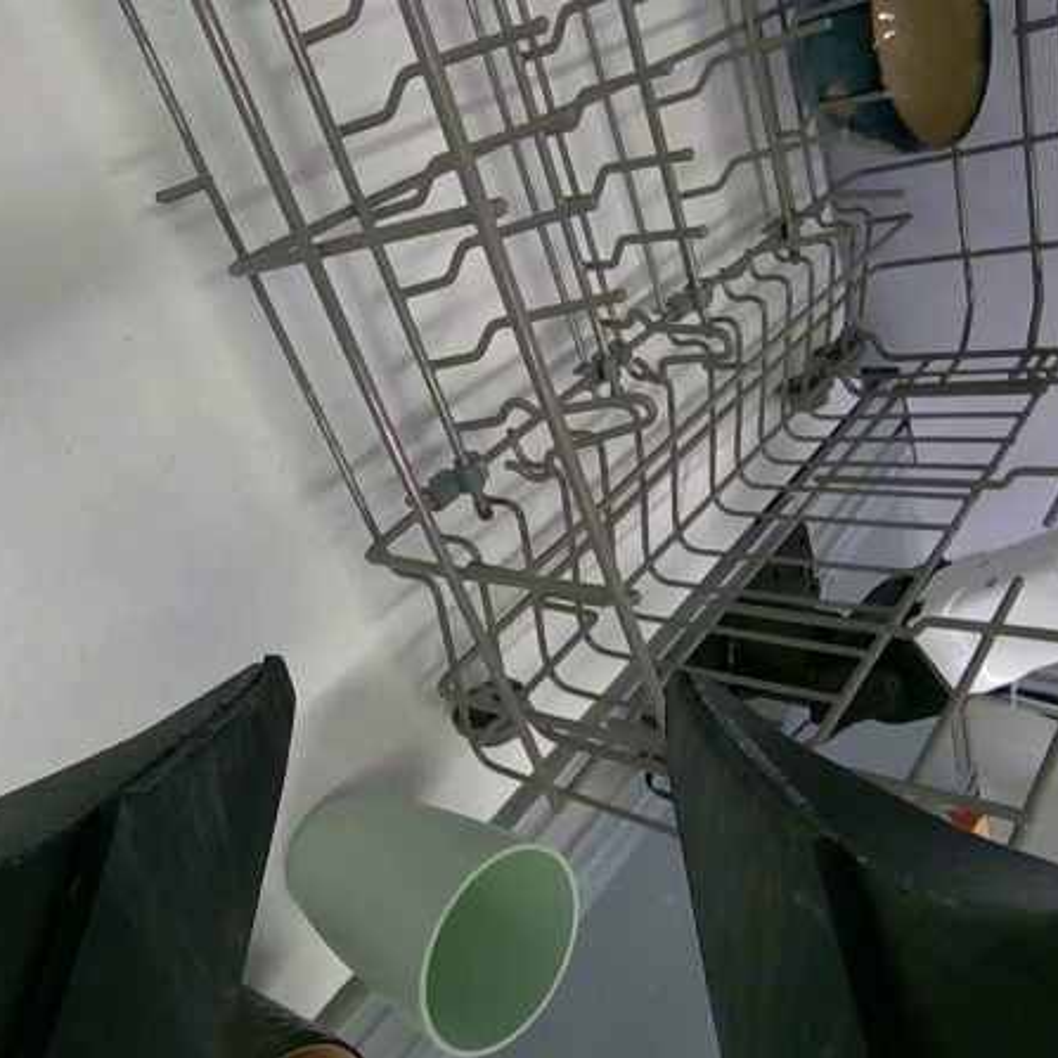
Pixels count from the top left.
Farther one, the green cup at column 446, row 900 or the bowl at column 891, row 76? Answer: The bowl.
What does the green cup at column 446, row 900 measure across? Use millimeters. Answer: 71 millimeters.
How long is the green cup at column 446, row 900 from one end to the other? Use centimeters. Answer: 11.8 centimeters.
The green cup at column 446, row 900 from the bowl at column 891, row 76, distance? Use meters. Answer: 0.444 meters.
